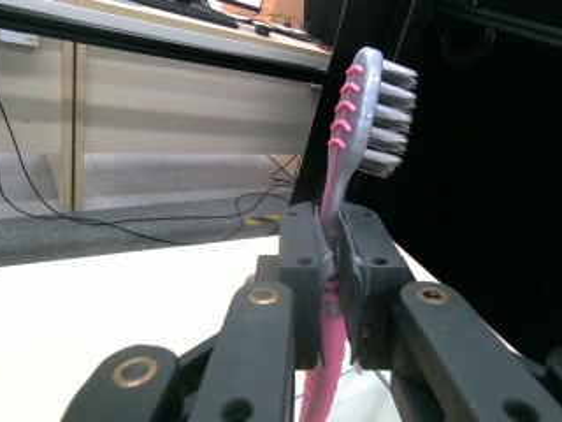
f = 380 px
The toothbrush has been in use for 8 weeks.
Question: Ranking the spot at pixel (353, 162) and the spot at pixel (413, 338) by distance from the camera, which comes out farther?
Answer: spot at pixel (353, 162)

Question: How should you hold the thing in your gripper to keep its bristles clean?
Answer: Grip the handle, not the bristles.

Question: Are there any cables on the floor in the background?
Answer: Yes, dark cables.

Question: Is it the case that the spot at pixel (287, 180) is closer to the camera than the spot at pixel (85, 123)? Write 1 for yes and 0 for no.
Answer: 0

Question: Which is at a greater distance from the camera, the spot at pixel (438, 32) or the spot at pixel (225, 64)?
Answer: spot at pixel (438, 32)

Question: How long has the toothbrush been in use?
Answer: It has been in use for 8 weeks.

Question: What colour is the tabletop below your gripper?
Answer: The tabletop is white.

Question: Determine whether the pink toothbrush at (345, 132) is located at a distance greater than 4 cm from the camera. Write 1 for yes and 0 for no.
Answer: 1

